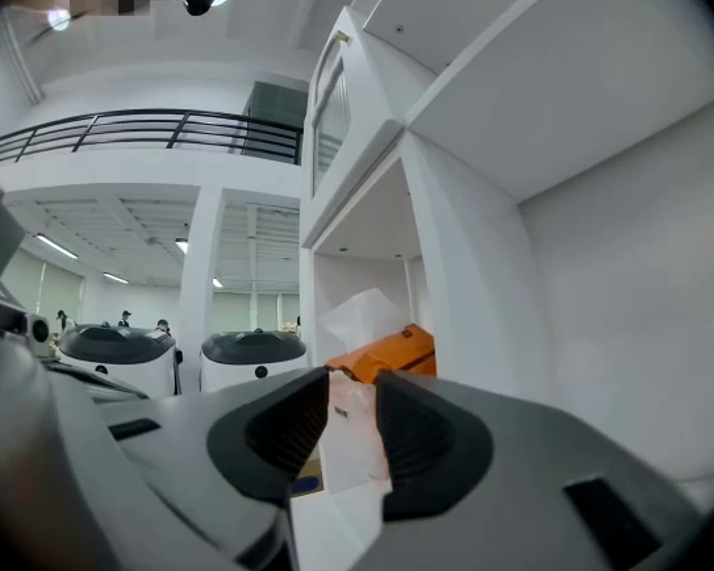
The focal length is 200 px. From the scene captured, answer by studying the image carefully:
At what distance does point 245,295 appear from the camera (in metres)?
4.593

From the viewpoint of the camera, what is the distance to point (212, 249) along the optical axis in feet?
4.499

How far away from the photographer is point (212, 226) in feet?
4.470

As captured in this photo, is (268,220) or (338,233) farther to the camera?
(268,220)

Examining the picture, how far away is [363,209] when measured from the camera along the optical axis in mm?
227

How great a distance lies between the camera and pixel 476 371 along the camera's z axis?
0.373ft

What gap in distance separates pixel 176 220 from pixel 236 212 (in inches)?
39.42

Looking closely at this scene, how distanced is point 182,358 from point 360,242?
133.3 cm

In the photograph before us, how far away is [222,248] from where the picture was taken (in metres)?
2.642

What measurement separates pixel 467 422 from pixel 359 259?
36.1 centimetres

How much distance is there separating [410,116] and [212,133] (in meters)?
2.728

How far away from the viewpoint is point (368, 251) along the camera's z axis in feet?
1.221

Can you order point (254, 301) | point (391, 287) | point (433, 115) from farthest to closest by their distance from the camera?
point (254, 301) → point (391, 287) → point (433, 115)

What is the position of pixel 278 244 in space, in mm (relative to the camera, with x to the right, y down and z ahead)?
(-1177, -605, 2772)

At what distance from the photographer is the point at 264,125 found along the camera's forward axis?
73.56 inches

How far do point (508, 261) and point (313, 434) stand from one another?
20.6 centimetres

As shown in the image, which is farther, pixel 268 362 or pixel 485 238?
pixel 268 362

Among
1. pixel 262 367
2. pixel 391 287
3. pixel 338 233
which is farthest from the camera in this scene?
pixel 262 367

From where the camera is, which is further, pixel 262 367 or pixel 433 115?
pixel 262 367

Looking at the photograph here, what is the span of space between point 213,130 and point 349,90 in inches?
104.38

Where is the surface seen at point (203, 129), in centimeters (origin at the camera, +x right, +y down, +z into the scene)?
(-180.5, -177.5, 152.0)

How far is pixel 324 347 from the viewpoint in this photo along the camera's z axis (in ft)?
1.105

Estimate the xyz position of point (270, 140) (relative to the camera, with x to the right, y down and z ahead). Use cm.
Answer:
(-105.5, -174.3, 190.0)
